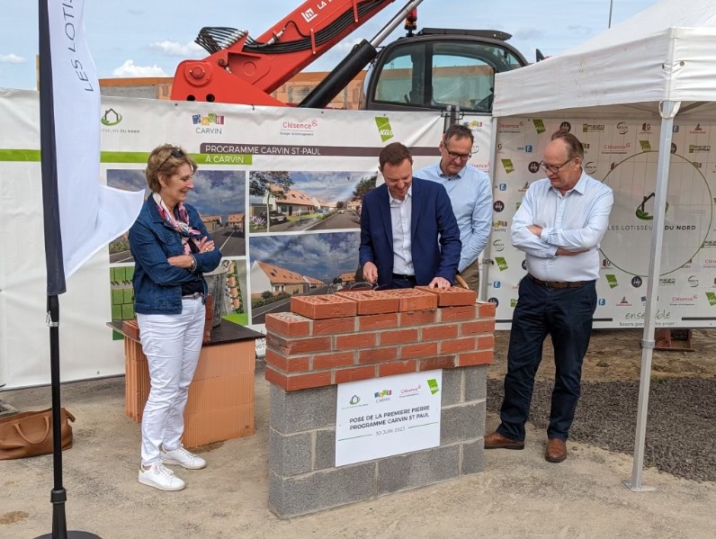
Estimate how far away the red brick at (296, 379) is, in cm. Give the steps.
Edges: (265, 378), (335, 384)
Actual size ~ 31.8 cm
Size in pixels = sqrt((335 - 265)**2 + (384 - 378)**2) = 70 px
Focal length ~ 700 px
Depth = focal length * actual size / size in pixels = 700 * 31.8 / 70 = 318.0 cm
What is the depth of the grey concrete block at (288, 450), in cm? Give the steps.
Edges: (289, 434), (289, 476)
Actual size ~ 19.5 cm
Size in pixels = 476 - 434 = 42 px
Depth = focal length * actual size / size in pixels = 700 * 19.5 / 42 = 325.0 cm
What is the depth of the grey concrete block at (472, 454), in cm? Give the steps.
Edges: (472, 440), (472, 474)
Actual size ~ 18.3 cm
Size in pixels = 474 - 440 = 34 px
Depth = focal length * actual size / size in pixels = 700 * 18.3 / 34 = 376.8 cm
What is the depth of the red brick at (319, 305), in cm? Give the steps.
Edges: (290, 308), (356, 305)
Actual size ~ 30.4 cm
Size in pixels = sqrt((356 - 290)**2 + (308 - 305)**2) = 66 px
Depth = focal length * actual size / size in pixels = 700 * 30.4 / 66 = 322.4 cm
